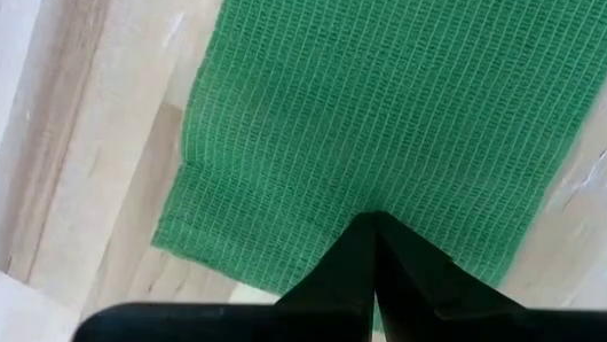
Pick the nearer of the spot at pixel (435, 290) and the spot at pixel (422, 110).
the spot at pixel (435, 290)
What's the range from the camera to the spot at pixel (479, 140)? Round it. Write numbers in words.
nine centimetres
does the spot at pixel (4, 195) exceed 30 centimetres in distance from the camera
(yes/no)
no
